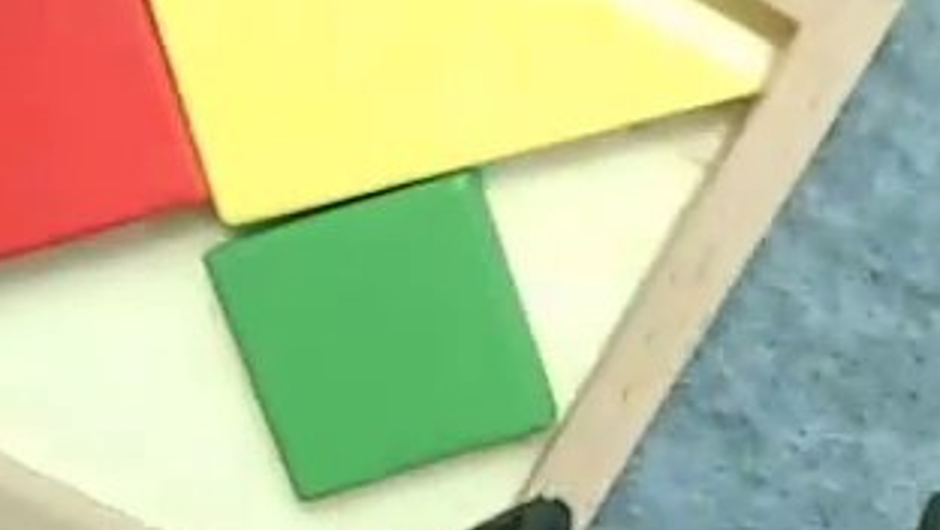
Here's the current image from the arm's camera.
depth from camera for the green square approx. 17.2 cm
I'm about to grab the green square. How wide is it? approx. 3.6 cm
Let me know the depth of the yellow triangle at column 381, row 22. approx. 16.4 cm
